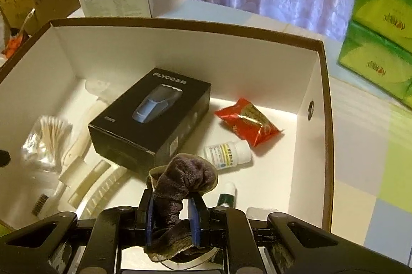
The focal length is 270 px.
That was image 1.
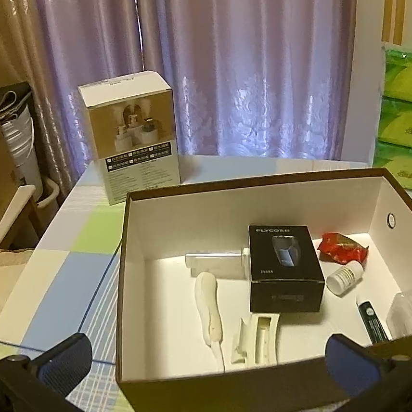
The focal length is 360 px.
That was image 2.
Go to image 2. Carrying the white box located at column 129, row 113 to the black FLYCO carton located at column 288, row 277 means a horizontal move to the right in the frame.
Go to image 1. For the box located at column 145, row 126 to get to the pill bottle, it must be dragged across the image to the right.
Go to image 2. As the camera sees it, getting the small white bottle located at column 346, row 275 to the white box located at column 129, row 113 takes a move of 290 mm left, 237 mm up and 77 mm forward.
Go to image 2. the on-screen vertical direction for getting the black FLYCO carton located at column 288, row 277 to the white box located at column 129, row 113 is up
